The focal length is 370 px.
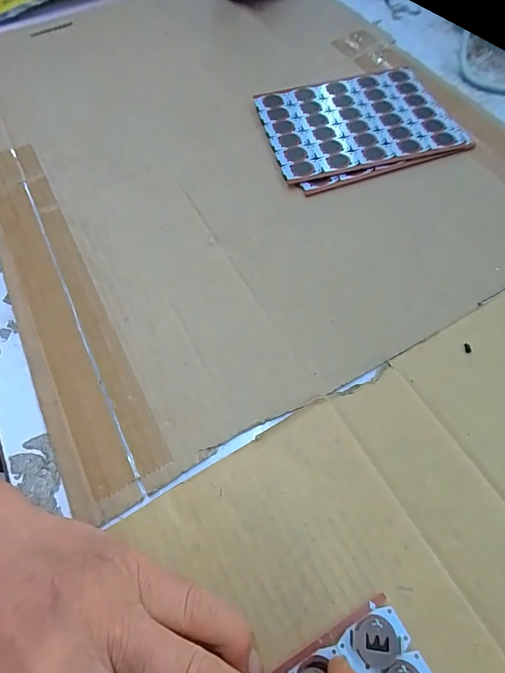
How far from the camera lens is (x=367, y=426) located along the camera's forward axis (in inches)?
8.24

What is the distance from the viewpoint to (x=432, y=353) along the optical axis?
0.226 meters

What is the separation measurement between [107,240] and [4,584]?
214 millimetres

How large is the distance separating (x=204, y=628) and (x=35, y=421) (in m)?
0.145

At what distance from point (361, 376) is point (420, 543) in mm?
89

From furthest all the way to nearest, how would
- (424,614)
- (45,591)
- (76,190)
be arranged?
(76,190)
(424,614)
(45,591)

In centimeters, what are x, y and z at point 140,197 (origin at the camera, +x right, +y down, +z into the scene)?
(-9.1, -11.2, 30.0)

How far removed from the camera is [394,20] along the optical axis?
17.07 inches

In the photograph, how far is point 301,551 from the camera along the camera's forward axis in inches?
7.14

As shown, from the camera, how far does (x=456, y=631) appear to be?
0.542 feet

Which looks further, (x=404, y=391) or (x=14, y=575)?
(x=404, y=391)

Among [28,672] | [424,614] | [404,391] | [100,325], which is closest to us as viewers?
[28,672]

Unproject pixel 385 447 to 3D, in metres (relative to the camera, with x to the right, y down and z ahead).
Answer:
(0.073, 0.061, 0.203)

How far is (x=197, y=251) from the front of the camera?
27.2 centimetres

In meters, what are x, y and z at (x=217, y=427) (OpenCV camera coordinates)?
(-0.020, 0.052, 0.211)

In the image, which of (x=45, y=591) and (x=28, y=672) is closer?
(x=28, y=672)

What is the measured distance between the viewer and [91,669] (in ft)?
0.408

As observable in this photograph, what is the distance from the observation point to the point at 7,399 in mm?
224

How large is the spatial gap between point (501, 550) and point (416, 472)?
0.049 meters

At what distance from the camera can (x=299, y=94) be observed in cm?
33.8

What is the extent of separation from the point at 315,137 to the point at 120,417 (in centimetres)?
27.4

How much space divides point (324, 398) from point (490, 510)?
97mm

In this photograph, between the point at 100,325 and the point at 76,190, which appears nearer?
the point at 100,325
